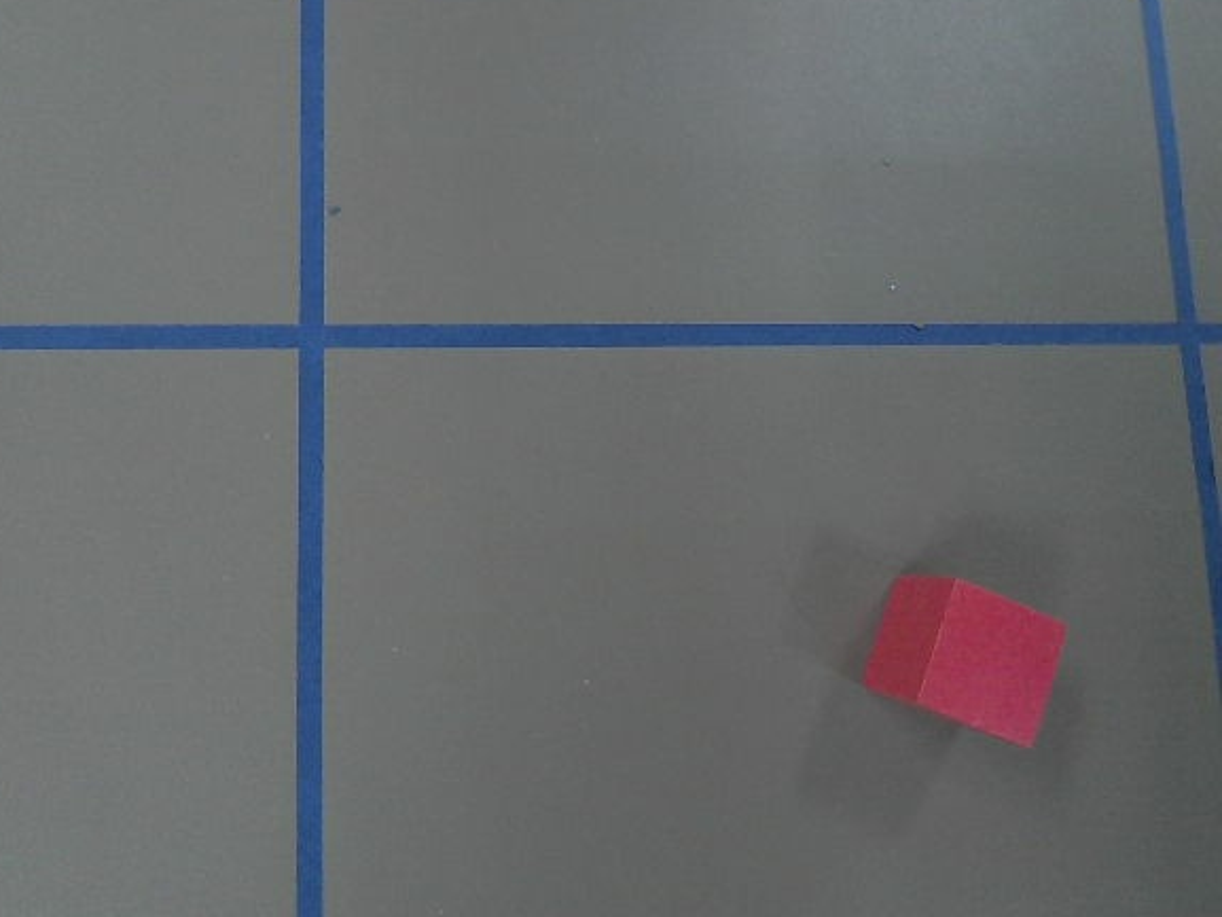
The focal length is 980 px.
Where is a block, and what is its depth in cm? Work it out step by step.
Location: (964, 653)
Endpoints: (944, 715), (990, 592)
Span in pixels = sqrt((990 - 944)**2 + (715 - 592)**2) = 131 px
True span ~ 5.1 cm
Depth = focal length * true span / span in pixels = 980 * 5.1 / 131 = 38.2 cm
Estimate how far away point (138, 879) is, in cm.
38.4
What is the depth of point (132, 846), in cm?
38.5
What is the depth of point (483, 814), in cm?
40.1
